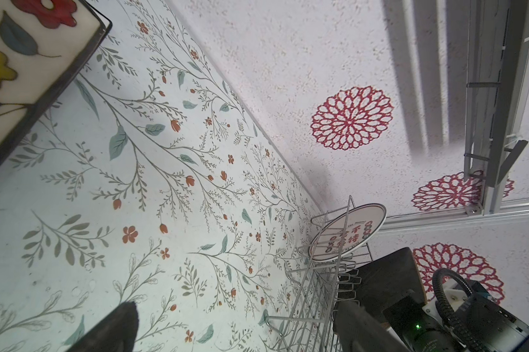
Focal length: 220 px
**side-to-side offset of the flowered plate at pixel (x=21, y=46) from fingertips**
162 mm to the left.

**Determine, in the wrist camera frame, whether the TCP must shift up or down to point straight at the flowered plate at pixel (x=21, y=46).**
Up.

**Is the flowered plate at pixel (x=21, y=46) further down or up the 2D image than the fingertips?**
Up.

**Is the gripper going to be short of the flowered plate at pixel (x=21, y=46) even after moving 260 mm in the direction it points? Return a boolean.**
False

